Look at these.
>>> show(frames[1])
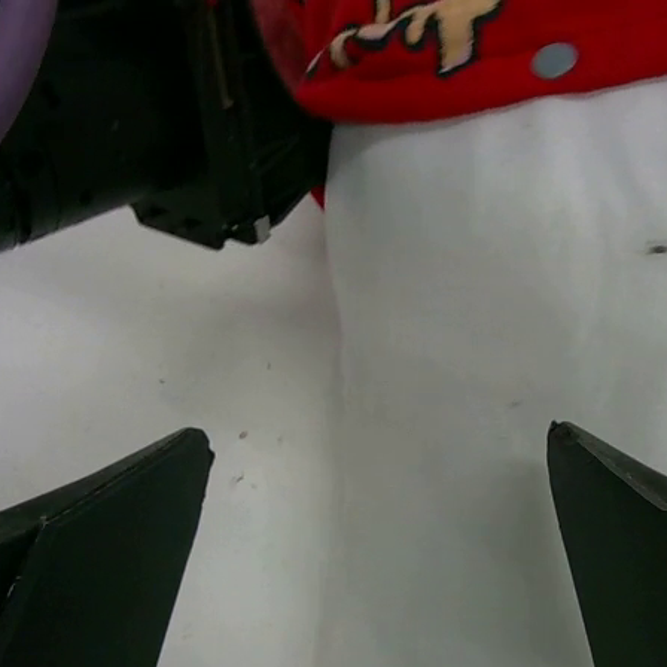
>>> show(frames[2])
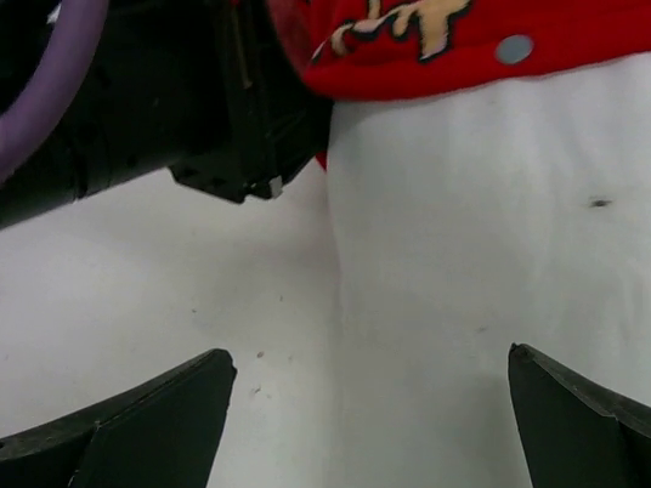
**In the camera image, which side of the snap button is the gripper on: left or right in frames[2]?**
Left

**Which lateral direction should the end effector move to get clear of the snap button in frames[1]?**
Left

